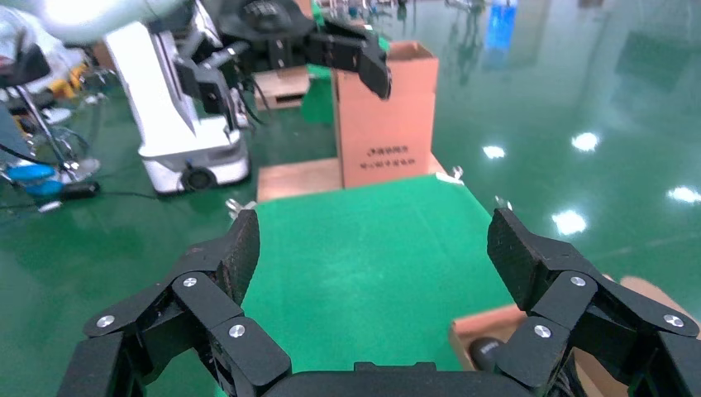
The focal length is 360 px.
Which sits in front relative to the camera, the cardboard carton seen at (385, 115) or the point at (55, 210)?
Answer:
The cardboard carton seen at (385, 115), it seems.
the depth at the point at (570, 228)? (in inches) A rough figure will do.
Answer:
63 inches or so.
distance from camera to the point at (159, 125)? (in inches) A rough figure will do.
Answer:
It's about 74 inches away.
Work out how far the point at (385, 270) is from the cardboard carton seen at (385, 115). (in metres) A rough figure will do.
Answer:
It's about 0.83 metres.
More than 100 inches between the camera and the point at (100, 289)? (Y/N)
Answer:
N
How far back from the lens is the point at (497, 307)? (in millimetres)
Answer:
613 millimetres, roughly.
